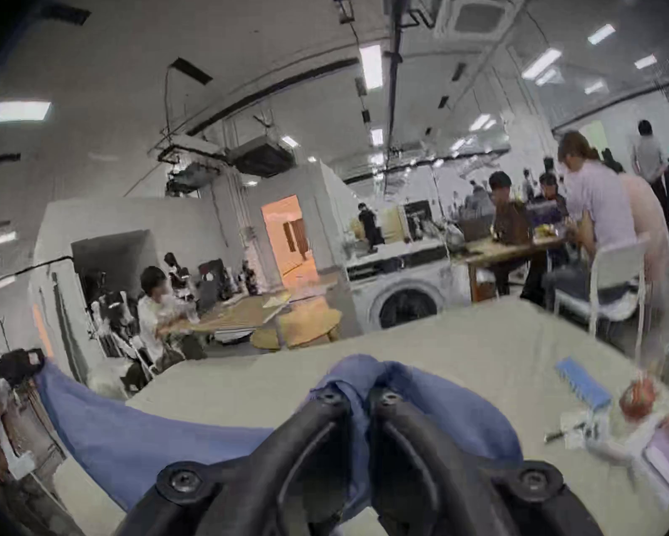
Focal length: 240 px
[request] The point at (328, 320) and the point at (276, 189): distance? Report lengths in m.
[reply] ~5.401 metres
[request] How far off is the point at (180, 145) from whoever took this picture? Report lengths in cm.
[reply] ~331.9 centimetres
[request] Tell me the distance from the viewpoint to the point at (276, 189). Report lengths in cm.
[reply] ~633.1 centimetres
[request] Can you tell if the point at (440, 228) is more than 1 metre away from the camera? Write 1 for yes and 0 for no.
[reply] 1
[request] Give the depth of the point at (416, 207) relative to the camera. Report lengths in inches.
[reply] ~289.0 inches
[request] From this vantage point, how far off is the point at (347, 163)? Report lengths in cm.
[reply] ~721.6 centimetres
